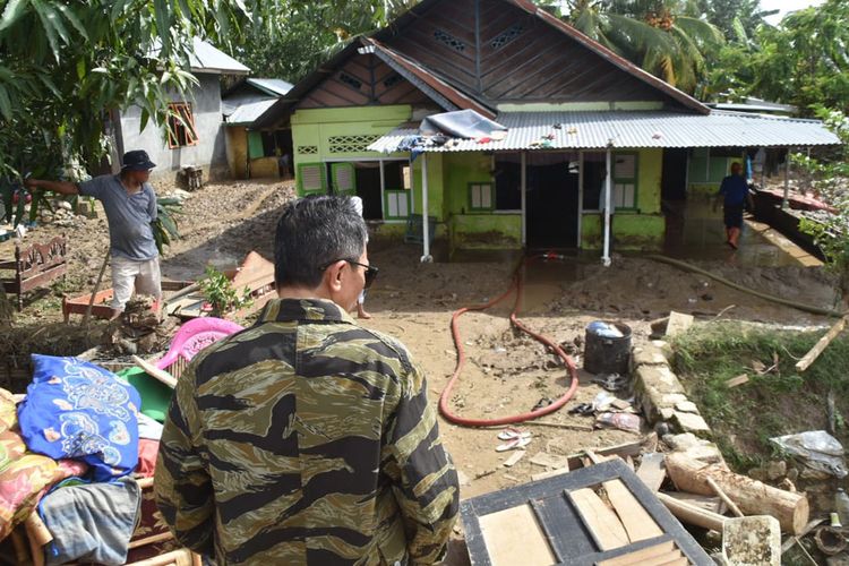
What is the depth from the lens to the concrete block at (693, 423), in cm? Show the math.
Edges: (671, 418), (709, 427)
Real size across the line of sight ≈ 30.9 cm
Apparent size = √((709 − 671)² + (427 − 418)²) = 39 px
Focal length ≈ 680 px
Distance = focal length × real size ÷ apparent size = 680 × 30.9 ÷ 39 = 538.8 cm
